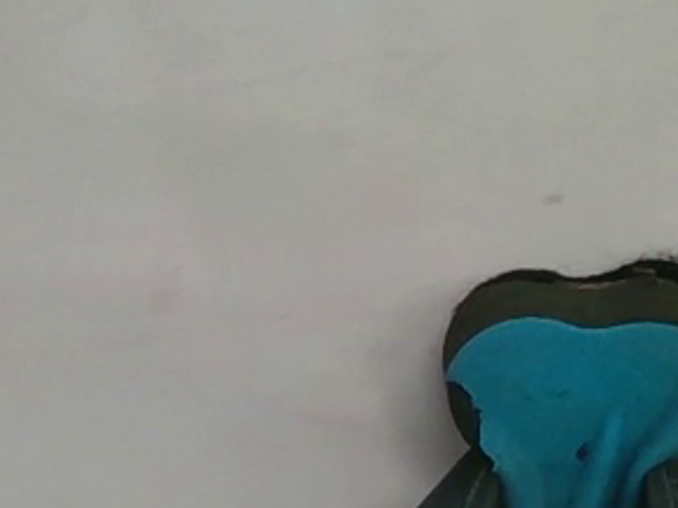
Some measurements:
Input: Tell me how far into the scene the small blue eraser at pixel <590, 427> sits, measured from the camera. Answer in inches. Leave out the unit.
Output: 4.7
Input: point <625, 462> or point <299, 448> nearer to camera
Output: point <625, 462>
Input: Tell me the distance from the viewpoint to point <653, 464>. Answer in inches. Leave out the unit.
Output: 4.7
